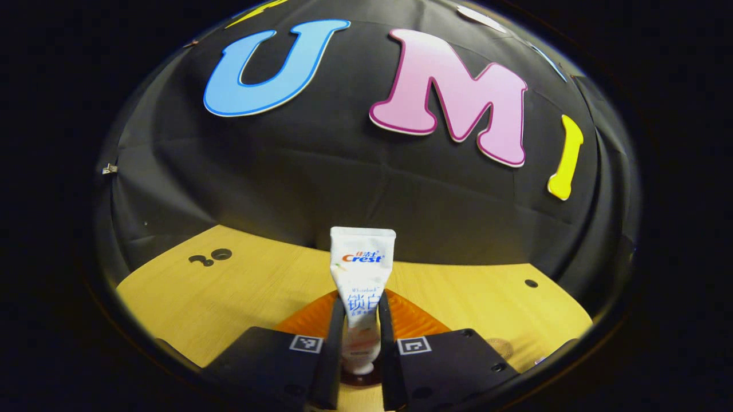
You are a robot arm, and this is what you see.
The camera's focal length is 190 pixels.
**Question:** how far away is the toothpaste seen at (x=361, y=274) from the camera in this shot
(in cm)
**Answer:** 13 centimeters.

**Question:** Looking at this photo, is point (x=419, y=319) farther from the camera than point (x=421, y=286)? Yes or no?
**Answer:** No.

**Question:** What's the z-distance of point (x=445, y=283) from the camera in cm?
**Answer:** 36 centimeters.

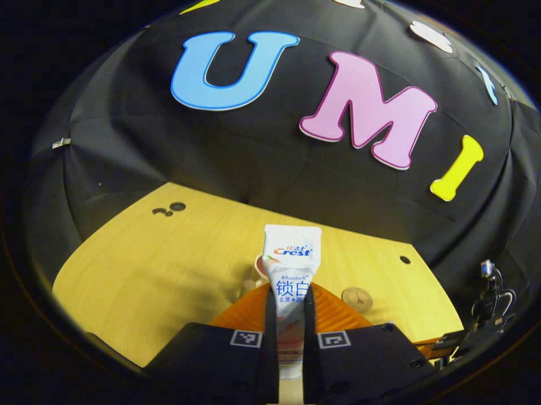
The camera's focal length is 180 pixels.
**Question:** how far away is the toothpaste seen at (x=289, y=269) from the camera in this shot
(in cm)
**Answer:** 13 centimeters.

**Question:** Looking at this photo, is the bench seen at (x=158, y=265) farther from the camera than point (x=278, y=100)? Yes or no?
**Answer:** No.

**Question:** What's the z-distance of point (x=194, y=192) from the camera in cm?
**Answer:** 60 centimeters.

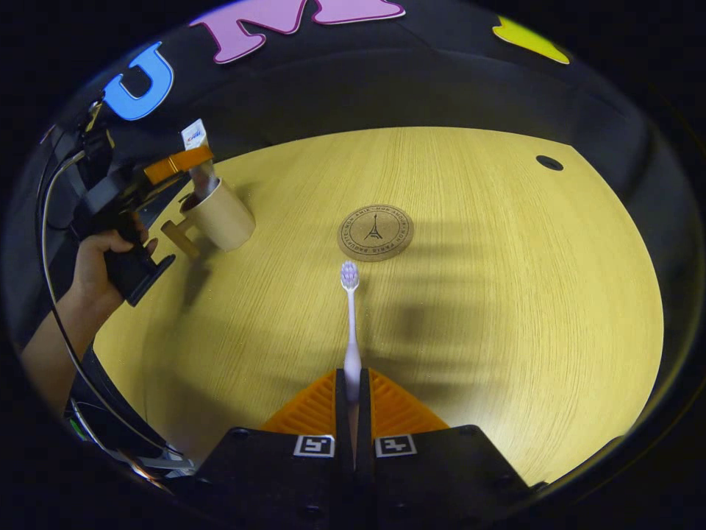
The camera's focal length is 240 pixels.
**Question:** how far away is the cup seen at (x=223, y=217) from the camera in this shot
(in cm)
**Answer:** 27 centimeters.

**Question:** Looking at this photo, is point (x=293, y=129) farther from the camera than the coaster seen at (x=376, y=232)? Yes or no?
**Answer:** Yes.

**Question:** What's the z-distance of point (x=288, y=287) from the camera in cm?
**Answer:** 25 centimeters.

